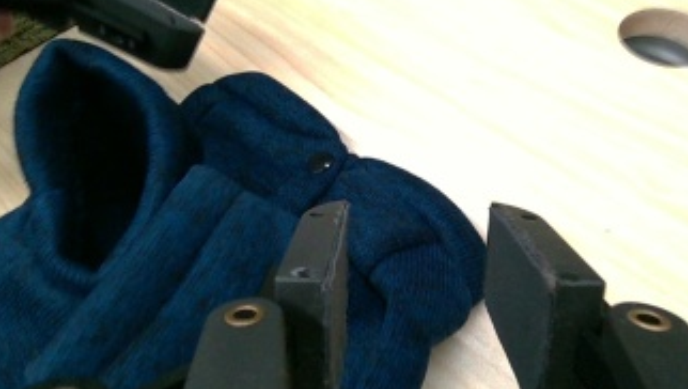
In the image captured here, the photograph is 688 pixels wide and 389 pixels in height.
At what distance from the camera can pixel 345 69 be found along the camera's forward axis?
0.861 feet

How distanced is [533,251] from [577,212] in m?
0.13

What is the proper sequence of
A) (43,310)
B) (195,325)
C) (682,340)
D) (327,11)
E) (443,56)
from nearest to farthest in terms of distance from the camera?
1. (682,340)
2. (195,325)
3. (43,310)
4. (443,56)
5. (327,11)

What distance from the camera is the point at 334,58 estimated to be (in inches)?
10.57

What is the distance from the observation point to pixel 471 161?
21.5 centimetres

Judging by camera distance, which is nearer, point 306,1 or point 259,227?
point 259,227

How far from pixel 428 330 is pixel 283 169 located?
95mm

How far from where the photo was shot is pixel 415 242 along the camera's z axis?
15.9 cm

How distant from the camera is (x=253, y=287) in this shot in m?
0.14

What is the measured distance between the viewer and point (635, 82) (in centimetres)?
22.8

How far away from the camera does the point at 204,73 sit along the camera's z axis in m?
0.28

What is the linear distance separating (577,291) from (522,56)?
21.2 cm

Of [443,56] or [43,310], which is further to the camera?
[443,56]

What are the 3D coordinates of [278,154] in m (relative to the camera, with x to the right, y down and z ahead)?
(-0.028, -0.017, 0.208)

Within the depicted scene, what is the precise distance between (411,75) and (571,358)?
0.20 m

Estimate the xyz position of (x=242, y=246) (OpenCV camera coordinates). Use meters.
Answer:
(-0.031, 0.016, 0.146)

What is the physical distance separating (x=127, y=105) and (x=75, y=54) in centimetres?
2.4

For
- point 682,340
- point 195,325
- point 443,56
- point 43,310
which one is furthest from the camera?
point 443,56

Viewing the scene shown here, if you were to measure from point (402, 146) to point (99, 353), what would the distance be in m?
0.15

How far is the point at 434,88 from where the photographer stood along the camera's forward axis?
245 millimetres

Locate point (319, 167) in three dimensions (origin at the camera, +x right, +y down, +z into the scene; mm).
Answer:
(-10, -11, 198)

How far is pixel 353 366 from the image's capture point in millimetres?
145

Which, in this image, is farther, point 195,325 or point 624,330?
point 195,325
